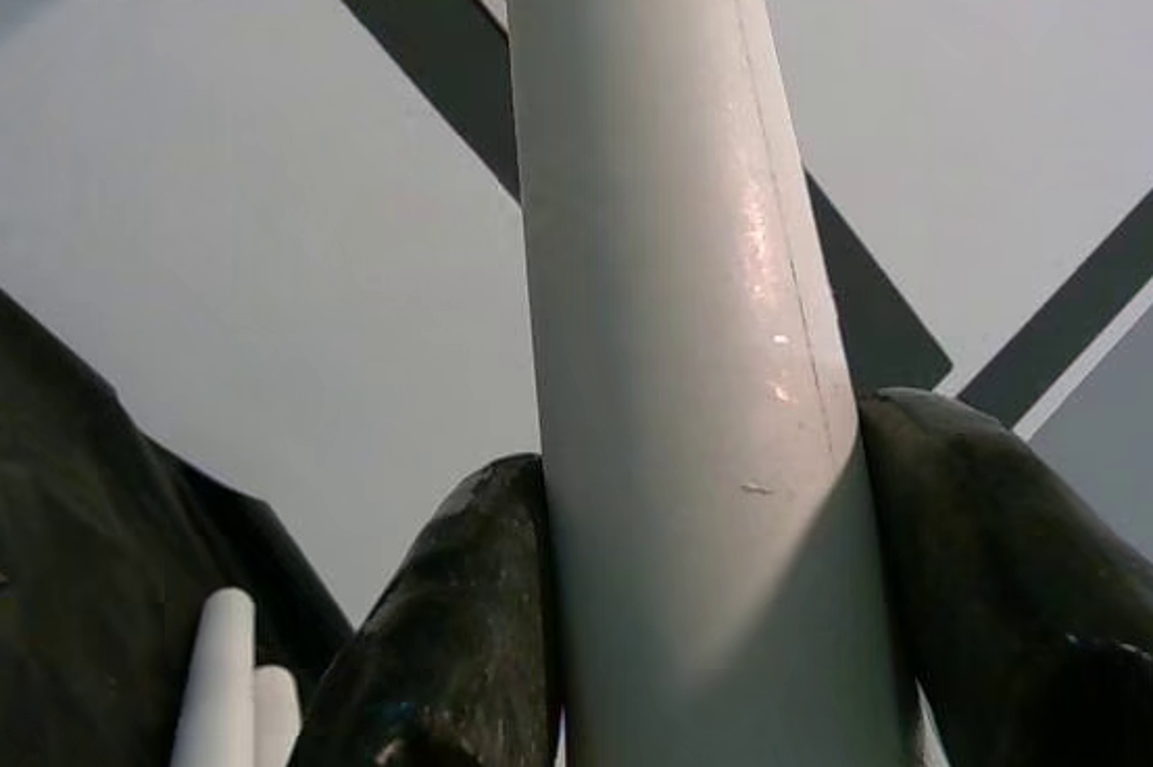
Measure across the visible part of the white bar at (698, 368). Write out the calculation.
Real size ≈ 3.3 cm
Edges: (538, 379), (844, 359)
Size in pixels = √((844 − 538)² + (379 − 359)²) = 307 px
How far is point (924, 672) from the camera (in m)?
0.073
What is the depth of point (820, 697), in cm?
7.4
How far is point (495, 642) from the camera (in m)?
0.065
